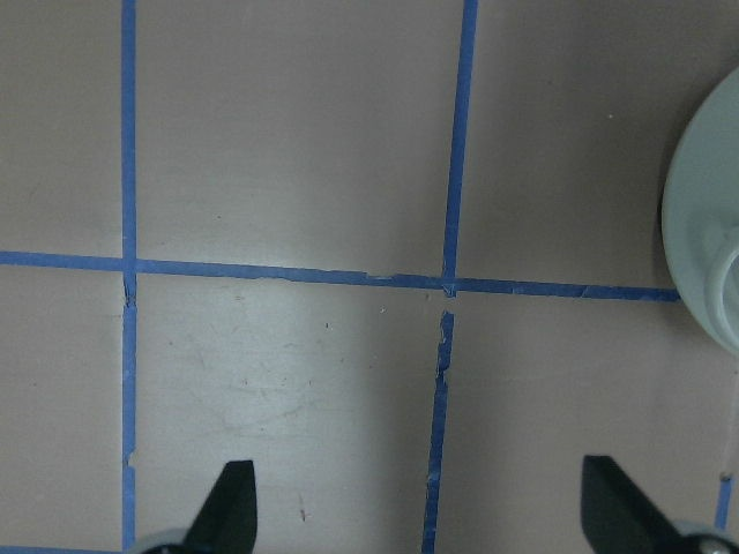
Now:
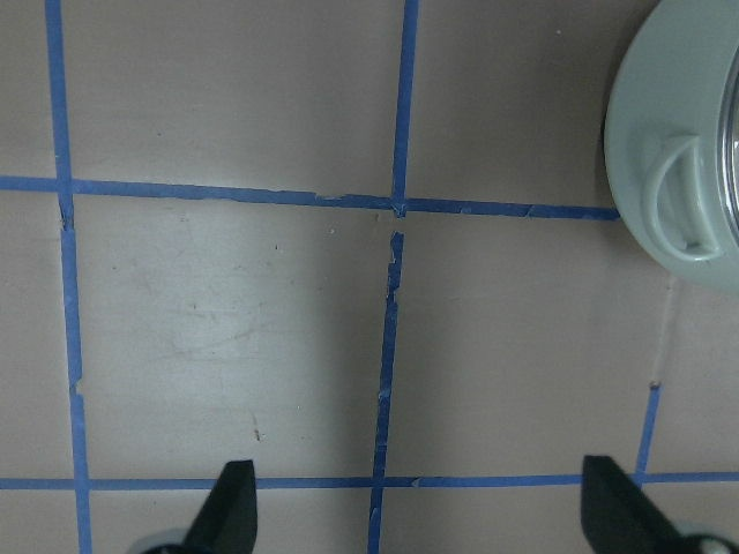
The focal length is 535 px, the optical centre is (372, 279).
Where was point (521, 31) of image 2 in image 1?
[573, 116]
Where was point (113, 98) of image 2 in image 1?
[178, 184]
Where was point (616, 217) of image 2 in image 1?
[676, 299]
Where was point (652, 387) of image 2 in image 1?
[723, 479]
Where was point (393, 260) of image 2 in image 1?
[443, 340]
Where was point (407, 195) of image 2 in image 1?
[457, 275]
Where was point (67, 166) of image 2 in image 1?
[133, 247]
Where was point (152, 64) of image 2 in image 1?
[216, 152]
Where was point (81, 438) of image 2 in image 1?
[130, 510]
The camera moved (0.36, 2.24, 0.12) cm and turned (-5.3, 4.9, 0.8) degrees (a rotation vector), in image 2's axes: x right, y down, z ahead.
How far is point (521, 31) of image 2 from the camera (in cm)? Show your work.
In image 1: (573, 116)
Lens distortion: small
Corrected for the turn = (573, 116) rotated by (5.3, -4.9, -0.8) degrees = (525, 63)
Shift in y = 63 − 31 = 32 px
Pixels from centre = 63 − 279 = -216 px
Depth = (focal length × move down − pixels from centre × move ahead) ÷ shift = (535 × 2.24 − (-216) × 0.12) ÷ 32 = (1198.4 − (-25.92)) ÷ 32 = 1224.32 ÷ 32 = 38.3 cm
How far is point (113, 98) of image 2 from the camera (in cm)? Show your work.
In image 1: (178, 184)
Lens distortion: small
Corrected for the turn = (178, 184) rotated by (5.3, -4.9, -0.8) degrees = (118, 131)
Shift in y = 131 − 98 = 33 px
Pixels from centre = 131 − 279 = -148 px
Depth = (focal length × move down − pixels from centre × move ahead) ÷ shift = (535 × 2.24 − (-148) × 0.12) ÷ 33 = (1198.4 − (-17.76)) ÷ 33 = 1216.16 ÷ 33 = 36.9 cm
